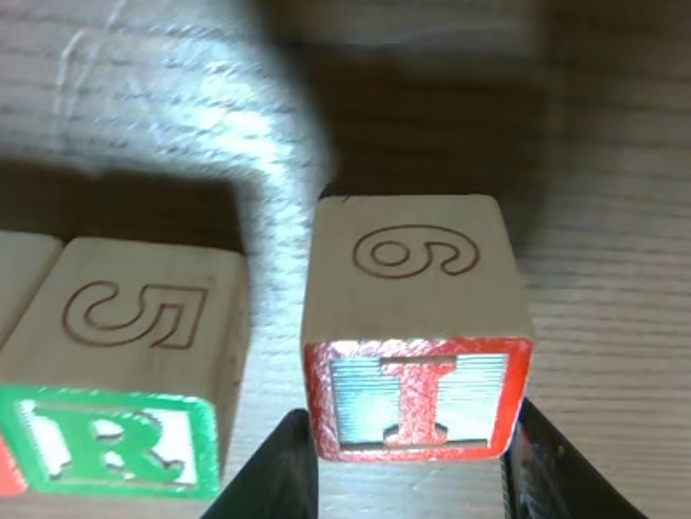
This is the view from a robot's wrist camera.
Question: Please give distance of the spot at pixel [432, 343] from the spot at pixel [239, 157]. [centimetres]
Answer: The distance is about 4.1 cm.

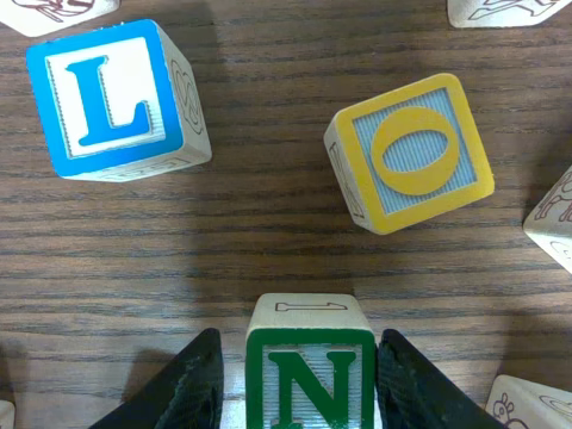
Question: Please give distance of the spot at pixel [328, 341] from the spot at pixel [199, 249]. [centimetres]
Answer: The distance is about 5.1 cm.

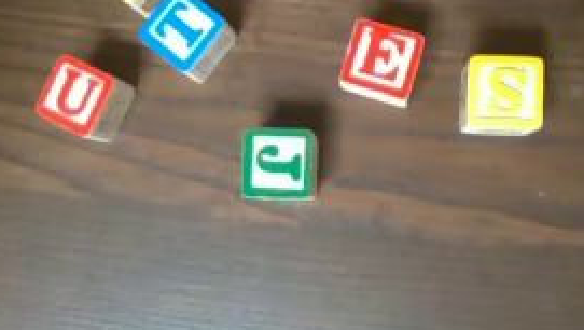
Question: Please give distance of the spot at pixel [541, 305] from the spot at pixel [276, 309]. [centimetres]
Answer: The distance is about 11.8 cm.

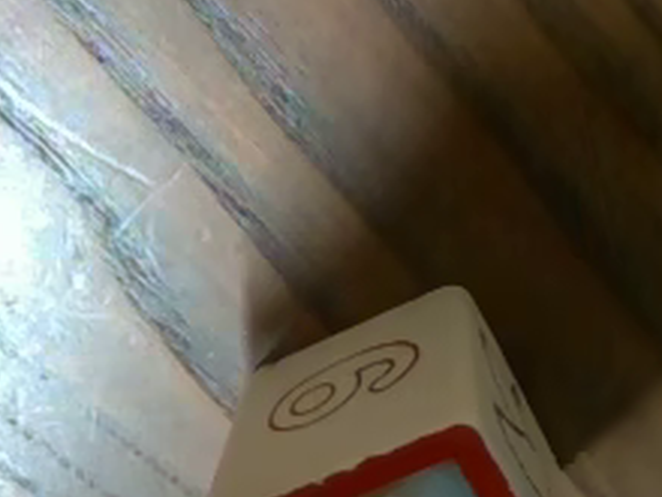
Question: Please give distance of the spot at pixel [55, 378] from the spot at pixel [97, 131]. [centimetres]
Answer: The distance is about 3.3 cm.

